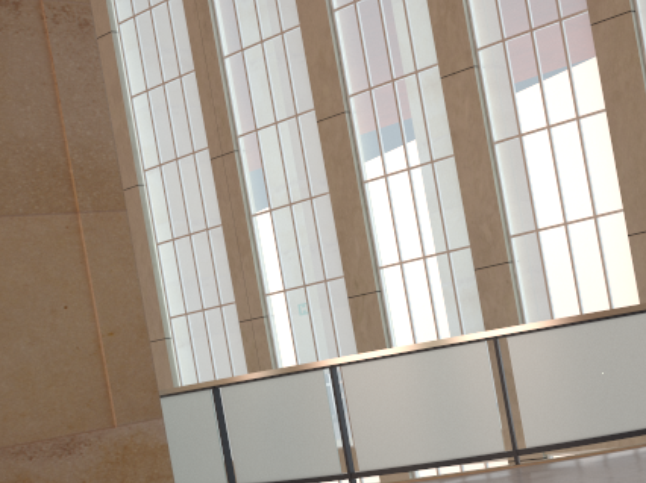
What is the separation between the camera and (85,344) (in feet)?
42.2

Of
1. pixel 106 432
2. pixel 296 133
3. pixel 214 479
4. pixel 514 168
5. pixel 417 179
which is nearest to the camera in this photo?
pixel 106 432

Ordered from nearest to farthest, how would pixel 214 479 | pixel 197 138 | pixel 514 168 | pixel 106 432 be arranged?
pixel 106 432
pixel 214 479
pixel 514 168
pixel 197 138

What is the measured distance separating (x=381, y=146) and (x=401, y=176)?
74 cm

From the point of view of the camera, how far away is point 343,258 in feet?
86.3

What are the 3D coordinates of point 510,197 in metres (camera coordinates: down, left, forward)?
(-0.77, -3.29, 23.48)

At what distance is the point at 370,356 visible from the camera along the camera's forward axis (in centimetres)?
1764

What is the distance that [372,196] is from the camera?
2586 cm

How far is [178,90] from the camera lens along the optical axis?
2980 cm

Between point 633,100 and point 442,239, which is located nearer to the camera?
point 633,100

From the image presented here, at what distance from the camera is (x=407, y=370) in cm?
1743

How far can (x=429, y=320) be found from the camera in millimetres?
24986

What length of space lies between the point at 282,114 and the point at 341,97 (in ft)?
6.08

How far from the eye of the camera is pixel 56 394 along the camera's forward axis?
41.2 feet

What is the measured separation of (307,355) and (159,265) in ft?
16.1

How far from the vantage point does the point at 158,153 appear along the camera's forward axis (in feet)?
99.7

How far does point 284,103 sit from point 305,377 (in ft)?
33.5

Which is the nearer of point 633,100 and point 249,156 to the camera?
point 633,100

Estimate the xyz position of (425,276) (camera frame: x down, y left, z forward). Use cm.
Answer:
(65, -191, 2500)

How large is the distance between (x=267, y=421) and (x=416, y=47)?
889 cm

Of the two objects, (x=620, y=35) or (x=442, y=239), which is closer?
(x=620, y=35)

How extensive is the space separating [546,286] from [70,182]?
11745 millimetres

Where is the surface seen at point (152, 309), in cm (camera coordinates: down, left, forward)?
(156, 382, 3071)
